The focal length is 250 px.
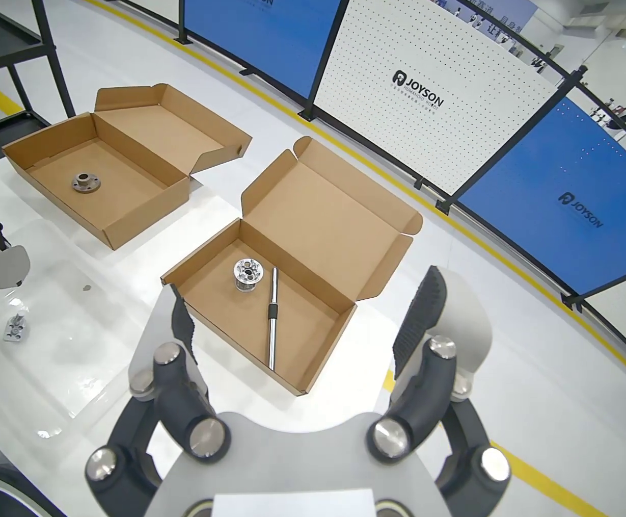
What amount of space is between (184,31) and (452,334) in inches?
99.67

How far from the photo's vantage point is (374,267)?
1.724ft

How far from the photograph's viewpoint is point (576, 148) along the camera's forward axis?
1.20 m

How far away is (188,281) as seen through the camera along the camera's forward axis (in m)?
0.48

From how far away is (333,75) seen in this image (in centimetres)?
154.4

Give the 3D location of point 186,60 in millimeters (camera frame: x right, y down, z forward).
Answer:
(-869, -1348, 1616)

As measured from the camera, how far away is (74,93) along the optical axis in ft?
3.81

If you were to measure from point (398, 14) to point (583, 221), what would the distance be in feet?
5.32

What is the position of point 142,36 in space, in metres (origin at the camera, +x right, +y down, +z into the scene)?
(-1.216, -1.574, 1.615)

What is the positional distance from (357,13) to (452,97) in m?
0.71

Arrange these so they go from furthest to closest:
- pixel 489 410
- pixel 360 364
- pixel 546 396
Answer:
pixel 546 396
pixel 489 410
pixel 360 364

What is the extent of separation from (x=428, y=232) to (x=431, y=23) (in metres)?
1.14

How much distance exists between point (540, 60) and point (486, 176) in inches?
24.88

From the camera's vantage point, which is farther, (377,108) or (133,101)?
(377,108)

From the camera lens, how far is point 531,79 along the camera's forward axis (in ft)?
3.73

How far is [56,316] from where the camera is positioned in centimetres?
38.8

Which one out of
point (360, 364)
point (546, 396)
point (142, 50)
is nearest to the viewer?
point (360, 364)

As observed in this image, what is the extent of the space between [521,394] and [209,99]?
7.894 ft

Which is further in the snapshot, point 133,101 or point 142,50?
point 142,50

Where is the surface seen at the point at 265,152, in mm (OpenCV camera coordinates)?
(-276, -594, 1413)

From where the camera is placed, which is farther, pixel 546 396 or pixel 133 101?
pixel 546 396

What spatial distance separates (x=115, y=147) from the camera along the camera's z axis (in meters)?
0.58

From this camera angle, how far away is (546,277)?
1.75 m
